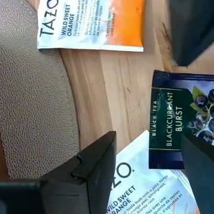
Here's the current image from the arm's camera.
Query: The black tea packet at pixel (x=204, y=121) to the surface at (x=11, y=65), how far?
Result: 6.0 in
Query: What is the distance between the camera and the white-and-orange packet at pixel (x=139, y=177)?
Result: 5.0 in
Query: The surface at (x=100, y=191) vs the black tea packet at pixel (x=204, y=121): is the first one nearer the camera?
Result: yes
Query: Could you estimate how far the surface at (x=41, y=46) is from the camera?
Result: 6.2 in
Query: If I'm looking through this camera, how far away is the surface at (x=142, y=81)?
Result: 5.5 in
